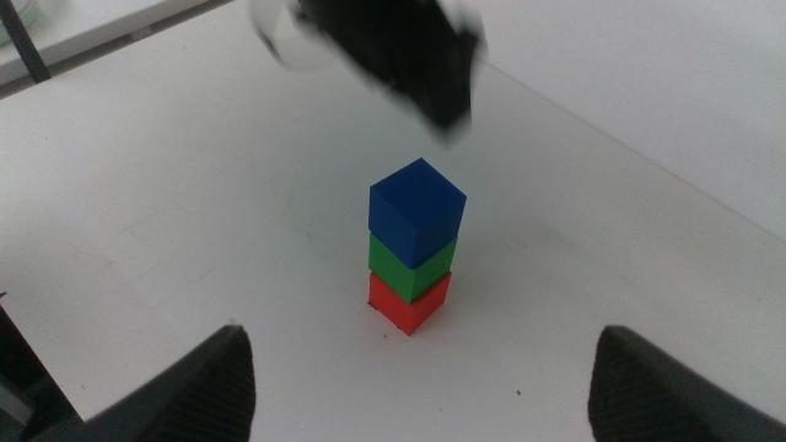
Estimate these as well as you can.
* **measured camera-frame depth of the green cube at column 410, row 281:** 0.431 m
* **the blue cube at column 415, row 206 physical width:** 0.068 m
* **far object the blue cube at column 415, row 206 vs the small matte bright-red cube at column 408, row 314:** the small matte bright-red cube
